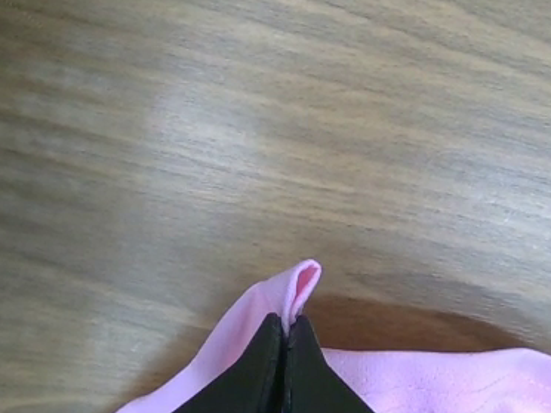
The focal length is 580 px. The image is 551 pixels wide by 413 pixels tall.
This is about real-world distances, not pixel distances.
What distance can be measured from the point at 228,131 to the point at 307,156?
0.025 metres

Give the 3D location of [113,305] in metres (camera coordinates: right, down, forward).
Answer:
(-0.052, 0.032, 0.188)

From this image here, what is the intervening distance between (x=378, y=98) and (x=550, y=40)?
0.054 meters

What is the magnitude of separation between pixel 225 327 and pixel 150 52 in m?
0.087

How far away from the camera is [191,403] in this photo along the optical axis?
89mm

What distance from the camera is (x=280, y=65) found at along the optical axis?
0.177m

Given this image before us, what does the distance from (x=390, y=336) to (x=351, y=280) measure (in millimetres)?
23

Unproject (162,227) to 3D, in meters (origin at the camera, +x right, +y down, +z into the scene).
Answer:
(-0.035, 0.007, 0.184)

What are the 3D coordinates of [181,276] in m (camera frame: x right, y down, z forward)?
(-0.030, 0.022, 0.186)

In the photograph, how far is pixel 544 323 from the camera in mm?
182

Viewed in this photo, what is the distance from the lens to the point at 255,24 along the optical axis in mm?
176

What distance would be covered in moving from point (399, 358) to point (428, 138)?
7.0 centimetres

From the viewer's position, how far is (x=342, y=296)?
0.184 metres

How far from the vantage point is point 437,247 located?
0.181 metres

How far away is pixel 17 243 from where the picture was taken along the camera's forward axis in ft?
0.614

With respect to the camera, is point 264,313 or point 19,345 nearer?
point 264,313

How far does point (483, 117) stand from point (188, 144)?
0.090 meters

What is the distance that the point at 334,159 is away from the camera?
17.9 centimetres

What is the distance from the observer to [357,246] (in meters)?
0.182
